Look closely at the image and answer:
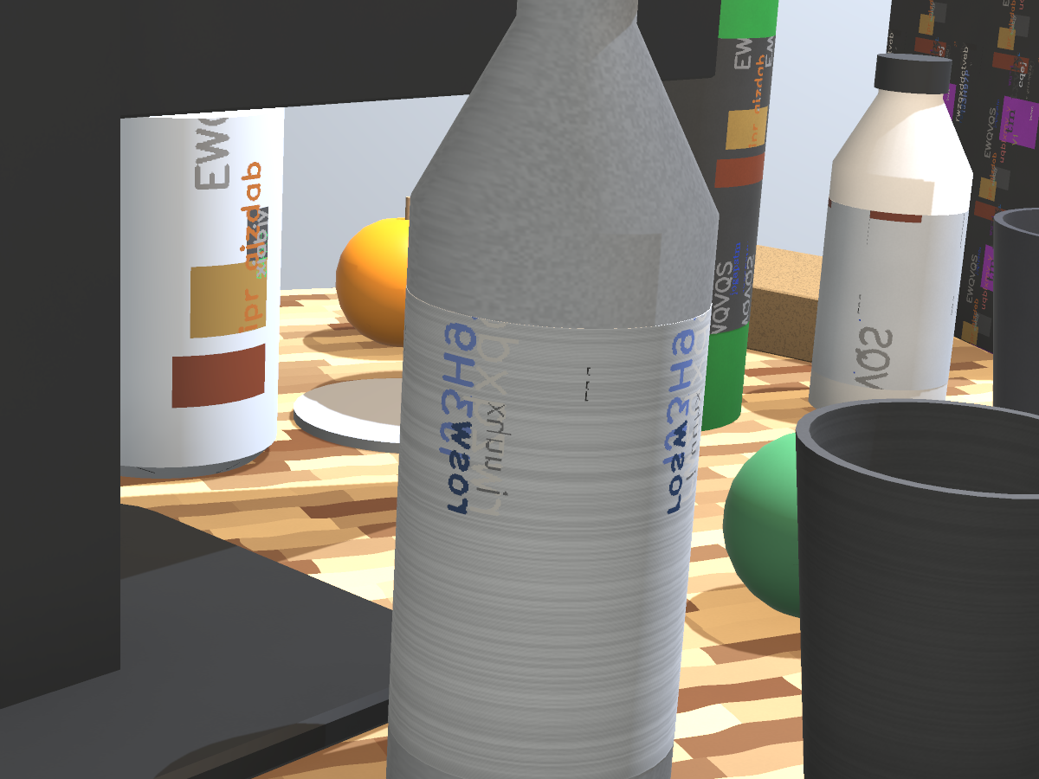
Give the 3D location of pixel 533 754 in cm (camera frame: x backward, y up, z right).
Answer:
(-41.2, -8.0, 0.3)

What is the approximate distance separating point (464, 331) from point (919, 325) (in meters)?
0.407

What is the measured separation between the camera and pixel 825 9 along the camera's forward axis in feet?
11.356

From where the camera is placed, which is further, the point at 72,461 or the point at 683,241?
the point at 72,461

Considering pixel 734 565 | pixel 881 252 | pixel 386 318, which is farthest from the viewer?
pixel 386 318

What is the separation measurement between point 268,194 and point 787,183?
298.9 cm

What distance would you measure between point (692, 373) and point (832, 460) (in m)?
0.035

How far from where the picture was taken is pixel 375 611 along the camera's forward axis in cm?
52.2

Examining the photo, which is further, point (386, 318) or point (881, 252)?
point (386, 318)

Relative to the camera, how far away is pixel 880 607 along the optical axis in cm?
39.7

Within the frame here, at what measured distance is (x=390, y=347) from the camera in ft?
2.785

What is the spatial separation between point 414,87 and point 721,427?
25.9 cm

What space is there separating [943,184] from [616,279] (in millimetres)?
395

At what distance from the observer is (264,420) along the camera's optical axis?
66.9 centimetres

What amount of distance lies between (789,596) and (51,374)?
0.223 m

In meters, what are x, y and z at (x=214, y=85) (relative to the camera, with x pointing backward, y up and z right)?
(-0.491, 0.080, -0.080)

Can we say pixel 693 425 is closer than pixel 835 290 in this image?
Yes

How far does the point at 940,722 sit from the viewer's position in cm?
40.0

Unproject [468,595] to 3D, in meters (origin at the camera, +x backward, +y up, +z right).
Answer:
(-0.407, -0.045, -0.011)

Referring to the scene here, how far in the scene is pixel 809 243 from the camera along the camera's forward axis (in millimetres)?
3574

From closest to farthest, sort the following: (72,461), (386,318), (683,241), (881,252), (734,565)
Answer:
(683,241)
(72,461)
(734,565)
(881,252)
(386,318)

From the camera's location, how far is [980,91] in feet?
2.963

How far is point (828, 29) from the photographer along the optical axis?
346.9 cm
